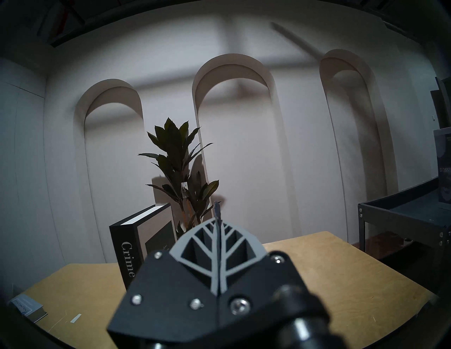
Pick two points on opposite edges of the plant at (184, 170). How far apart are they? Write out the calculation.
Actual size ~ 67.8 cm
Edge pixels: (154, 135), (209, 198)
Apparent size = sqrt((209 - 154)**2 + (198 - 135)**2) = 84 px
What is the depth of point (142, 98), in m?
1.54
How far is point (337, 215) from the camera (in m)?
1.54
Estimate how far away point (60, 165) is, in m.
1.52
